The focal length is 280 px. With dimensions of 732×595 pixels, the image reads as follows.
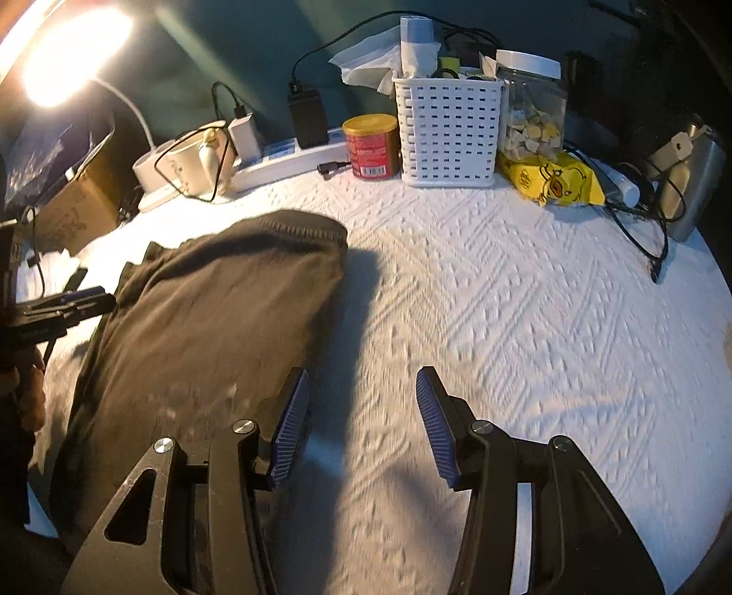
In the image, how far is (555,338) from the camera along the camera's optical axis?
152mm

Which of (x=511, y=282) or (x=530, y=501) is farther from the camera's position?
(x=511, y=282)

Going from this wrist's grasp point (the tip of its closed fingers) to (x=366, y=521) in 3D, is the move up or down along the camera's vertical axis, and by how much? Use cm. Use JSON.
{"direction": "down", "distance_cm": 7.8}

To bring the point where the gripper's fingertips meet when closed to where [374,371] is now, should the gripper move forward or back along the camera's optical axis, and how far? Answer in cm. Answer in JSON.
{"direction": "forward", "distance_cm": 3.3}

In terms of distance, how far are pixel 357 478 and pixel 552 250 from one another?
0.220 meters

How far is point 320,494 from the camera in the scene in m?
0.123

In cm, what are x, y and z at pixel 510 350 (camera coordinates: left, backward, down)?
(-9.1, -15.4, 3.2)

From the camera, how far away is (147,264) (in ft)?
0.731

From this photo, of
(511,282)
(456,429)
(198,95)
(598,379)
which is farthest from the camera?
(198,95)

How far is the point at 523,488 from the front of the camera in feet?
0.350

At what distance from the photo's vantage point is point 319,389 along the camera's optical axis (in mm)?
160

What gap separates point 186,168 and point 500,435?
413 millimetres

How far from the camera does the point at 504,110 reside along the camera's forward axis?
184 mm

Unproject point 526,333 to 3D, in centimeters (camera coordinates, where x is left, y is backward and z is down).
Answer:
(-10.5, -15.9, 2.3)

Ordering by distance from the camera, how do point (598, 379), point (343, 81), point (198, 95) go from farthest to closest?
point (198, 95) → point (343, 81) → point (598, 379)

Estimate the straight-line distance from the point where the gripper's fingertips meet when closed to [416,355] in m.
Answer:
0.047

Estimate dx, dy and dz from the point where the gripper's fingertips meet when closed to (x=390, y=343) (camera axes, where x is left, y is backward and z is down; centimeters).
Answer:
(-1.6, -4.2, -0.8)

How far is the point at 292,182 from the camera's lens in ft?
1.001

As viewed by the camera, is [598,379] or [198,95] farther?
[198,95]

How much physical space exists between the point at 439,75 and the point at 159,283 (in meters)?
0.297

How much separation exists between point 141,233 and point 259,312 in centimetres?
30.4

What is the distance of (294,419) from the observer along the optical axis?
88mm

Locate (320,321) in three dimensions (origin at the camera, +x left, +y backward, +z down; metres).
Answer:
(0.024, -0.164, 0.014)

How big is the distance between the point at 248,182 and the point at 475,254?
0.890ft

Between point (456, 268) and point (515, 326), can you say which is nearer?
point (515, 326)

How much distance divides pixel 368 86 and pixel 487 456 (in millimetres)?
337

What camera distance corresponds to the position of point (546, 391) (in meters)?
0.134
